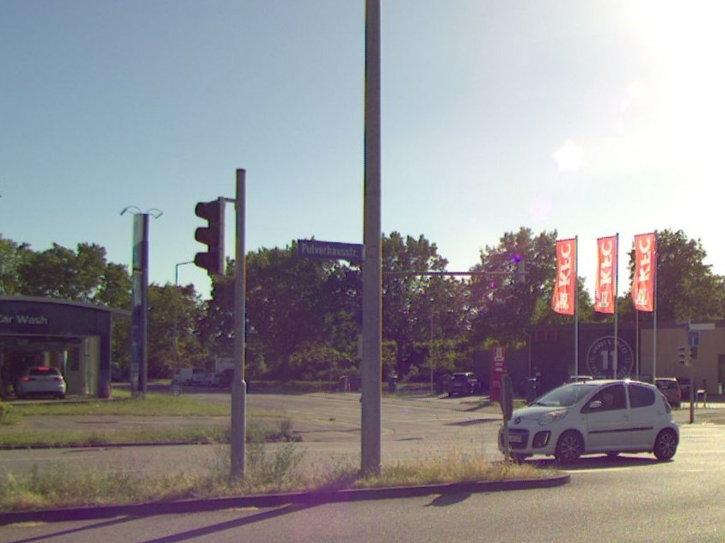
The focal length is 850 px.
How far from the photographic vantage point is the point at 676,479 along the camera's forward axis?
10.5m

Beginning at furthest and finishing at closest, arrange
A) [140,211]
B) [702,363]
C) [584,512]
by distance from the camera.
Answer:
[702,363]
[140,211]
[584,512]

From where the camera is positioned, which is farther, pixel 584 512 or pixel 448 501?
pixel 448 501

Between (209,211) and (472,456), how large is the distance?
14.6 feet

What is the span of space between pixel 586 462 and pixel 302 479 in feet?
17.6

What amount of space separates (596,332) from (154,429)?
48154mm

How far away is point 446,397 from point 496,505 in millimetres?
45060

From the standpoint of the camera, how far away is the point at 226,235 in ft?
31.9

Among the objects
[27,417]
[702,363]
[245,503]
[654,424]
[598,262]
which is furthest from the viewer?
[702,363]

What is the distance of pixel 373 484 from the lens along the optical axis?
952cm

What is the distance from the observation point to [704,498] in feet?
29.3

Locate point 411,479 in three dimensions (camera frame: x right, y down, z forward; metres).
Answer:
(0.58, 2.33, 9.67)

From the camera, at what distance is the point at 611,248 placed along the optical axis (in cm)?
4413

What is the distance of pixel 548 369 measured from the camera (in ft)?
212

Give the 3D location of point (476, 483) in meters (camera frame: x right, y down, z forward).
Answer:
(1.39, 2.48, 10.07)

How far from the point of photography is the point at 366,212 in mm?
10351

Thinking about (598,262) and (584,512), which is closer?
(584,512)

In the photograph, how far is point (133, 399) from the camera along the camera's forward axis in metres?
31.4

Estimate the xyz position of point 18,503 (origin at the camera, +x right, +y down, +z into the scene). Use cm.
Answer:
(-314, 206, 793)

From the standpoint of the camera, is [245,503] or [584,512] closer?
[584,512]

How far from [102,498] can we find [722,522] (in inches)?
236

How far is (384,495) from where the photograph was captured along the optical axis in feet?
30.4

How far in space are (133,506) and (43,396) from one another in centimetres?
2660
